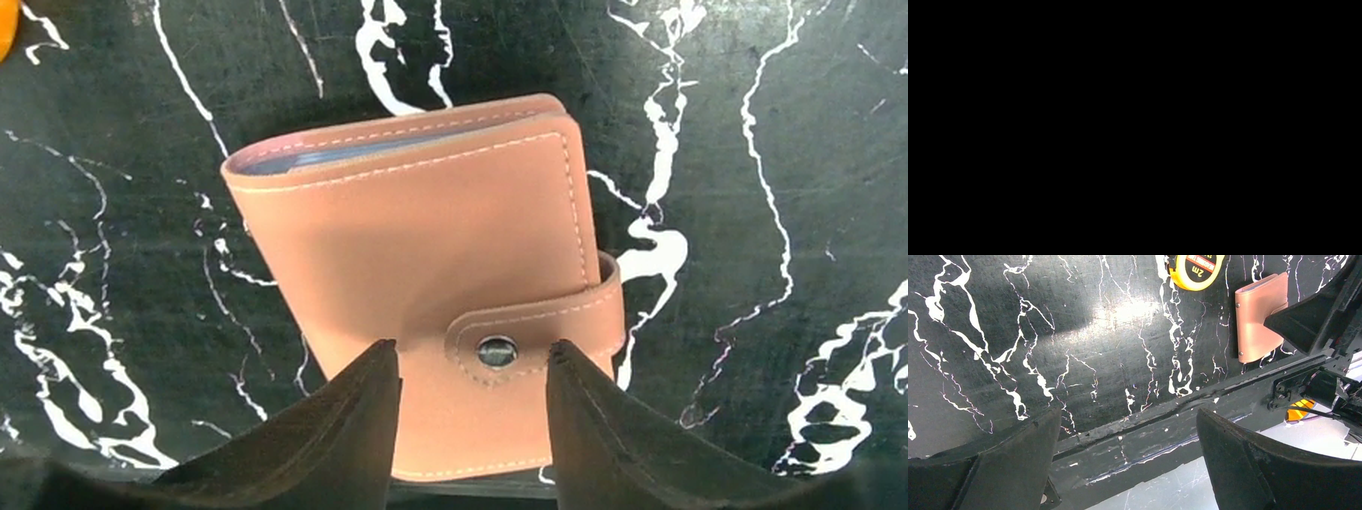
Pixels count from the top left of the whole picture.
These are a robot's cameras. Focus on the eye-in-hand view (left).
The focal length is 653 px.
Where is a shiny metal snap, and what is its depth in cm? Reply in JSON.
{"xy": [497, 348], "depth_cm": 15.2}
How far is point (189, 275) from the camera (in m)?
0.176
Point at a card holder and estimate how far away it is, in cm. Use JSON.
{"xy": [419, 249], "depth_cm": 13.8}
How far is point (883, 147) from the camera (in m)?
0.138
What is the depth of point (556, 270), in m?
0.140
